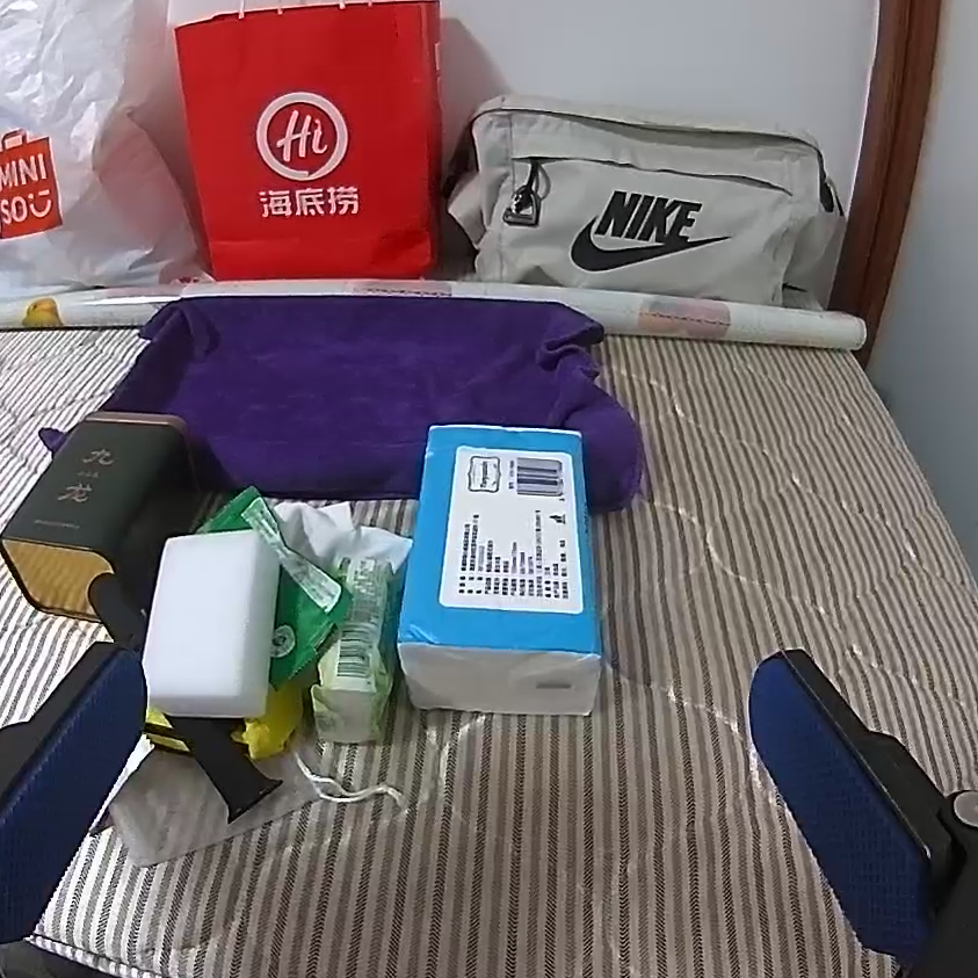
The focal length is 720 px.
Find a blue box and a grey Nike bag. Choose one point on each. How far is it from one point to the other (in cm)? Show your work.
Blue box: at (501, 622), depth ≈ 30.3 cm
Grey Nike bag: at (598, 198), depth ≈ 59.1 cm
Difference across the image ≈ 31.2 cm
Depth difference = 59.1 - 30.3 = 28.8 cm
Total distance = sqrt(difference across the image^2 + depth difference^2) = sqrt(31.2^2 + 28.8^2) = 42.5 cm
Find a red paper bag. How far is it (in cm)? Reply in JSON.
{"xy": [314, 109], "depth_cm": 57.9}
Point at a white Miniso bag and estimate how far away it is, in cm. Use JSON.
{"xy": [70, 193], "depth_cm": 56.5}
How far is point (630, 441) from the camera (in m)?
0.44
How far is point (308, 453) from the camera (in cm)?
43.6
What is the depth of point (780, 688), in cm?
9.6
